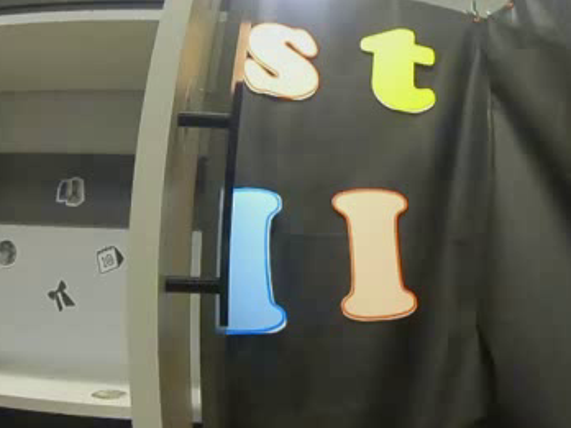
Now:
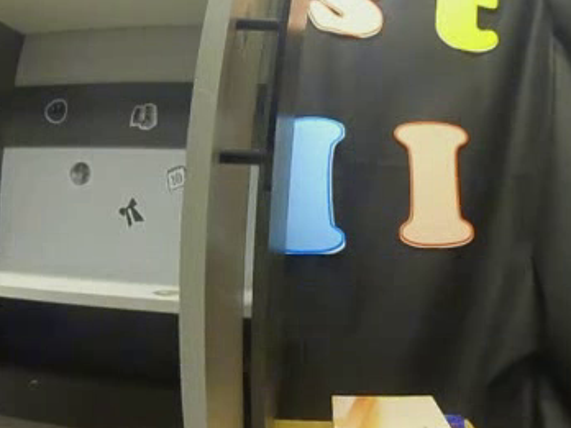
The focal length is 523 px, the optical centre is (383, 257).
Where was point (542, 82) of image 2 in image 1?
[480, 142]
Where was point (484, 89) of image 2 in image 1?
[423, 151]
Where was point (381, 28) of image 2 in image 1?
[317, 89]
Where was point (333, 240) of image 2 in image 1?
[274, 318]
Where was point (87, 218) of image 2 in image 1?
[15, 303]
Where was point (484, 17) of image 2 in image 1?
[421, 74]
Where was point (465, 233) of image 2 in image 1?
[408, 304]
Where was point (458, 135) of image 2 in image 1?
[397, 201]
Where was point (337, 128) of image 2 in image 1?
[273, 200]
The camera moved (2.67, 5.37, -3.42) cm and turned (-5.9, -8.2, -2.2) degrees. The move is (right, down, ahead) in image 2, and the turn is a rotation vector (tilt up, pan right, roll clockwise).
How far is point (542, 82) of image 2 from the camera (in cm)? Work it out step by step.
In image 1: (480, 142)
Lens distortion: too large to triangulate
Depth by eye: about 116.4 cm
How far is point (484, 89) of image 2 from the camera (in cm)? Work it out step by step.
In image 1: (423, 151)
Lens distortion: too large to triangulate
Depth by eye: about 113.6 cm
